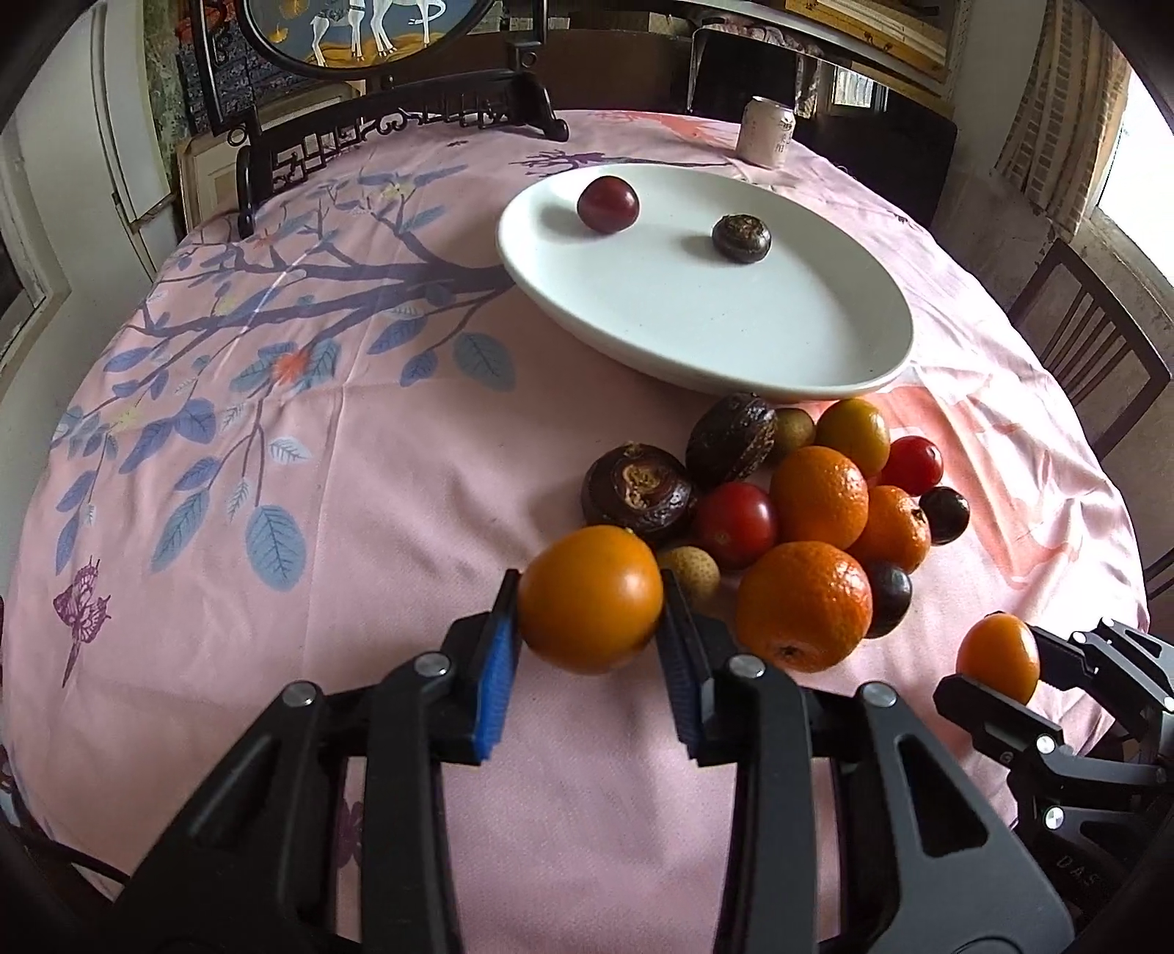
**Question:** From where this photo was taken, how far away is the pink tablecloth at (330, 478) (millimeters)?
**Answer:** Looks like 166 mm.

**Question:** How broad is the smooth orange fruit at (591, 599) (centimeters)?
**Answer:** Just about 3.6 cm.

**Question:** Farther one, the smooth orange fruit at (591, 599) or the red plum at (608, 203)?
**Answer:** Farther: the red plum

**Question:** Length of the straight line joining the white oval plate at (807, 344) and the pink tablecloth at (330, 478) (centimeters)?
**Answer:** Roughly 24.8 cm.

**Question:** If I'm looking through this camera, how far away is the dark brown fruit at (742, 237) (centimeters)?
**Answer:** About 25.3 cm from the camera.

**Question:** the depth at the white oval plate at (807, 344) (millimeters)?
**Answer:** Roughly 225 mm.

